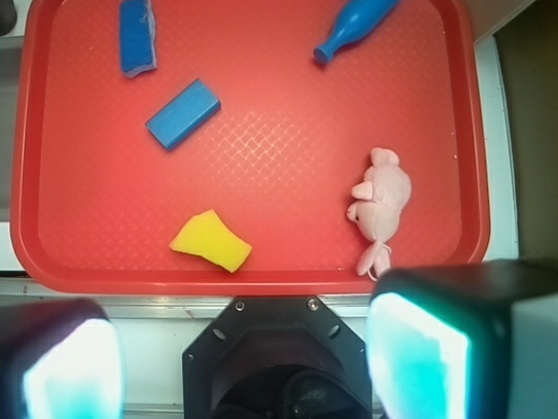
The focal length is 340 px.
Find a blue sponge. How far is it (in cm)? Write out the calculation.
Position in the image: (136, 36)
Endpoints: (120, 36), (155, 35)
Size in pixels = √((155 − 120)² + (36 − 35)²) = 35 px
True size ≈ 3.1 cm
Depth = focal length × true size / size in pixels = 340 × 3.1 / 35 = 30.1 cm
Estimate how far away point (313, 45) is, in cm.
30.6
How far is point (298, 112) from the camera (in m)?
0.300
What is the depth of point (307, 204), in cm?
29.3
